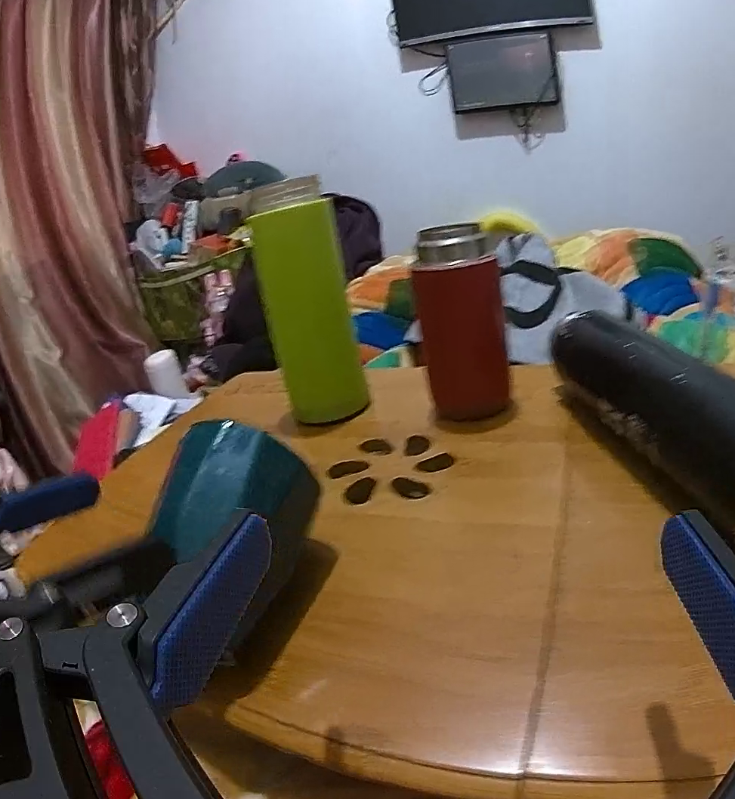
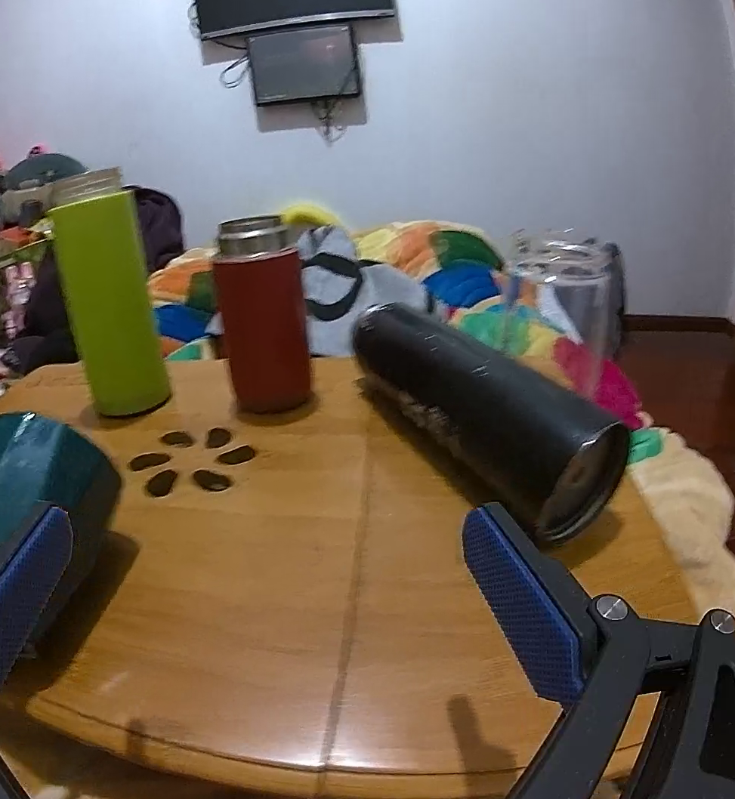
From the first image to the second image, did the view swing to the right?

yes

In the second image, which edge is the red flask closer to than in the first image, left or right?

left

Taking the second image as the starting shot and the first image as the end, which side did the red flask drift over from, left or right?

left

